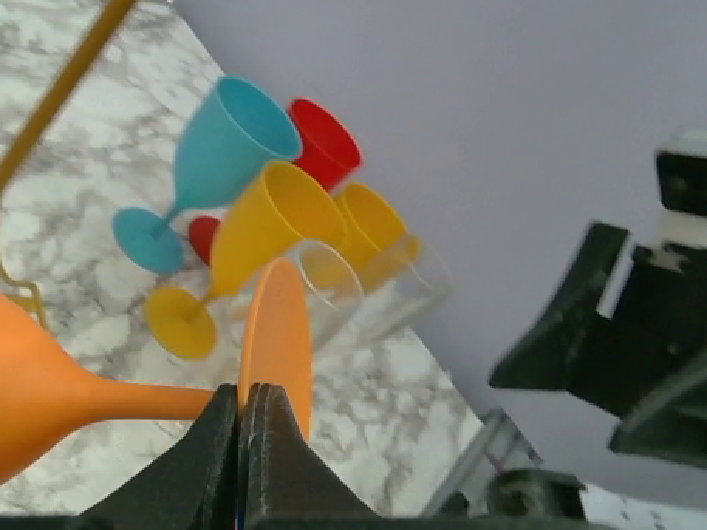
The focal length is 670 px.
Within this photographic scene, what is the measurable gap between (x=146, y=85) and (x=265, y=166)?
1.137 ft

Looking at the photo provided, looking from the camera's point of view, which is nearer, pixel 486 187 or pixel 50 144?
pixel 50 144

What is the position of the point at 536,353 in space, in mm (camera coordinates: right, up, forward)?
(96, -47, 365)

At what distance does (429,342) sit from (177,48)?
50.7 cm

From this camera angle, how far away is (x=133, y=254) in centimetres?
57.4

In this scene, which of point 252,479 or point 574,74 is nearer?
point 252,479

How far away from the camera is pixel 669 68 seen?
744mm

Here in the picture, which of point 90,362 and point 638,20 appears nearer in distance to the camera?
point 90,362

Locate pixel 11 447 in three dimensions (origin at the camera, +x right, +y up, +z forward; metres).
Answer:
(-0.079, -0.042, 0.144)

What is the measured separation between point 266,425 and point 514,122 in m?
0.76

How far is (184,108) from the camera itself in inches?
30.95

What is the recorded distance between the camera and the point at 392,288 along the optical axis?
47.6 centimetres

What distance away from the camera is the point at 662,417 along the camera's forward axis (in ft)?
1.02

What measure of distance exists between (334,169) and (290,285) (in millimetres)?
424

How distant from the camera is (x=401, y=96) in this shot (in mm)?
867

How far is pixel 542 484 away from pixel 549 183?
0.38m

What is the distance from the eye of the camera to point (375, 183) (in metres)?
0.90

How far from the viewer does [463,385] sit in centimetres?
90.0

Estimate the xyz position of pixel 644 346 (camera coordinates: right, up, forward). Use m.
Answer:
(0.157, -0.046, 0.381)

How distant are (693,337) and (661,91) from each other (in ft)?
1.51

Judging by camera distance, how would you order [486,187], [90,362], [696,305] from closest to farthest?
1. [696,305]
2. [90,362]
3. [486,187]

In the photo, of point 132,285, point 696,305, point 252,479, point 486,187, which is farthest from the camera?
point 486,187

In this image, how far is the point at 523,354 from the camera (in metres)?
0.36
